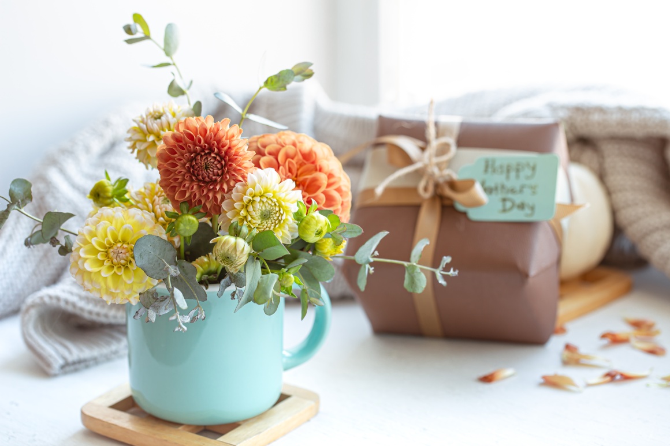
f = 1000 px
Comparing the turquoise ceramic mug and the gift tag near (514, 187), the more distant object is the gift tag.
Width-wise, the gift box comes in at 176 millimetres.
In real life, the gift tag near (514, 187) is about 76 millimetres long.
